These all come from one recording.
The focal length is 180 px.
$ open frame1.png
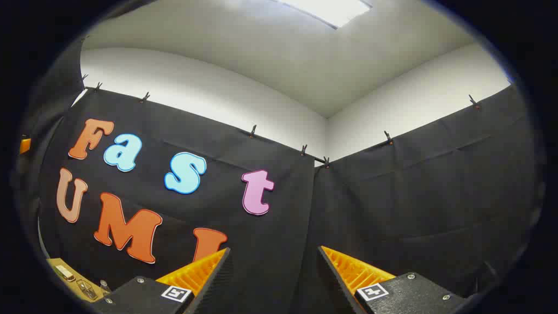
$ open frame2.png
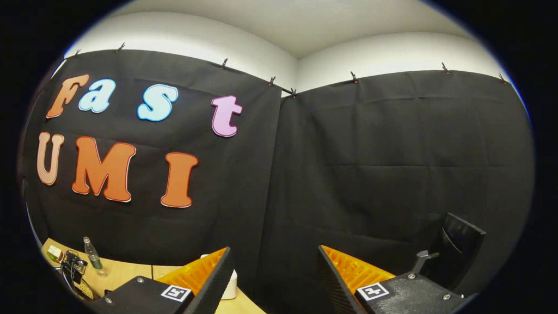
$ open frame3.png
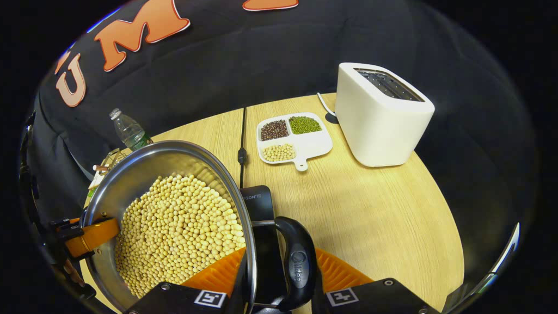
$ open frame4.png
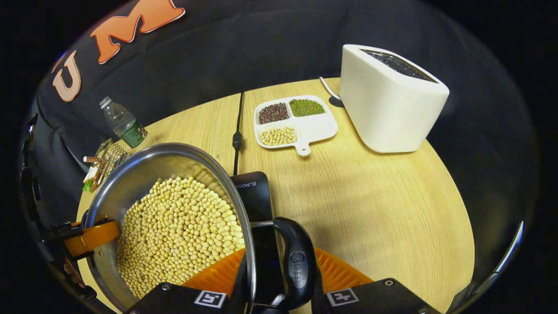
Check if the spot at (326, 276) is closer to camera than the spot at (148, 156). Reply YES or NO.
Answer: YES
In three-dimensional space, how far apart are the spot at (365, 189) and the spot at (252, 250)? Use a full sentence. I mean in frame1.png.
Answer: The straight-line distance between the spot at (365, 189) and the spot at (252, 250) is 57.8 cm.
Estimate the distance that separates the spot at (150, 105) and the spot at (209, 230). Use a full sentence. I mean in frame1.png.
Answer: From the spot at (150, 105) to the spot at (209, 230) it is 79.2 cm.
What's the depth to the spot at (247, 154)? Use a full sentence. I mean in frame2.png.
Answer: The estimated depth of the spot at (247, 154) from the camera is 85.5 cm.
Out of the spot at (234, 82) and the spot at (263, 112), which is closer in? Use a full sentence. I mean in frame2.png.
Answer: Looking at the spot at (234, 82) and the spot at (263, 112), what sits nearer the lens is the spot at (234, 82).
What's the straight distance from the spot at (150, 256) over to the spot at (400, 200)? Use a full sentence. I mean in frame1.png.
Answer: The spot at (400, 200) lies at a distance from the spot at (150, 256) of about 104.3 cm.
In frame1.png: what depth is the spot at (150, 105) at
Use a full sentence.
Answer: Measured from the camera, the spot at (150, 105) is 71.3 cm away.
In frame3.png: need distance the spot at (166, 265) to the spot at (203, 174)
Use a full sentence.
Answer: The Euclidean distance from the spot at (166, 265) to the spot at (203, 174) measures 13.3 cm.
